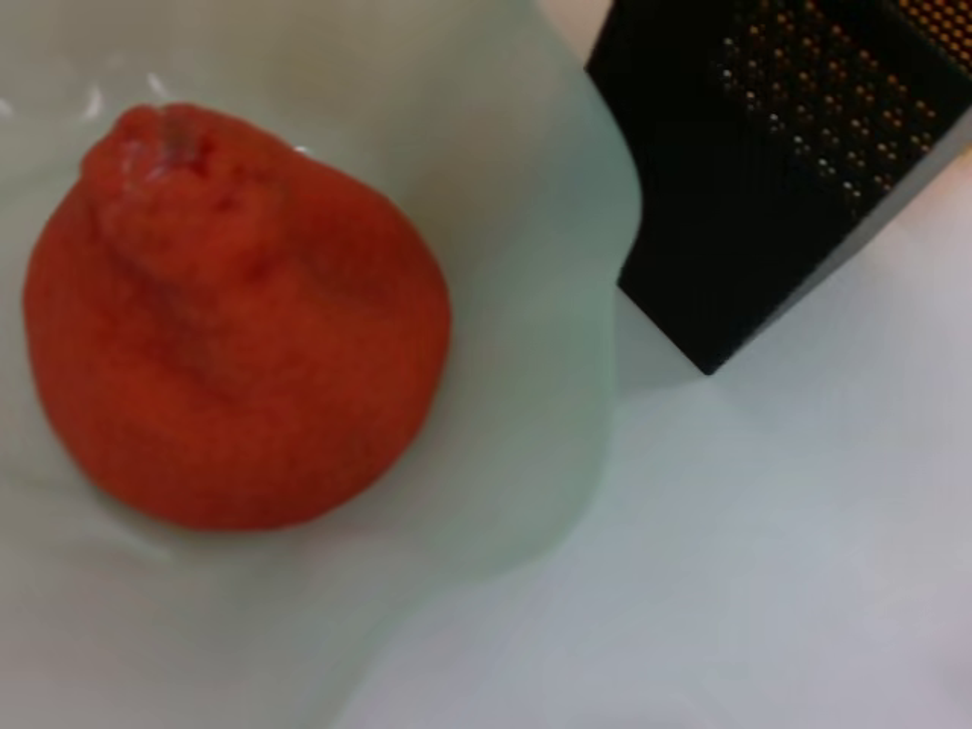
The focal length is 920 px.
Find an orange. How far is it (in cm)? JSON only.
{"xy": [230, 319], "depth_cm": 16.1}
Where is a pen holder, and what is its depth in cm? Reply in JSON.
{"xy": [775, 152], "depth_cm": 18.6}
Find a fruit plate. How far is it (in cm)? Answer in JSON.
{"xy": [517, 183], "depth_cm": 21.1}
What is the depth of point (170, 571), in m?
0.200
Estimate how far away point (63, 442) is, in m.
0.187
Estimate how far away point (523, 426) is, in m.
0.190
